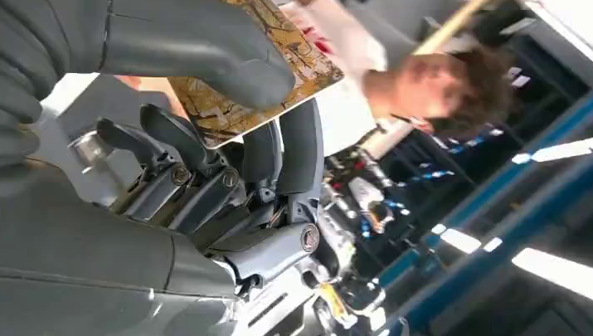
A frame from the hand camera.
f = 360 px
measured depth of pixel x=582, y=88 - 5.01 m
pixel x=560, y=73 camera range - 5.12 m
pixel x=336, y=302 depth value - 1.99 m
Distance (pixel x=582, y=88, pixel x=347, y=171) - 3.61 m
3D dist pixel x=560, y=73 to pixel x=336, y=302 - 5.15 m
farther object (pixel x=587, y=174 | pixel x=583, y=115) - Pixel x=583, y=115
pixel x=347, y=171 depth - 4.35 m
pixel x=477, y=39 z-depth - 2.79 m
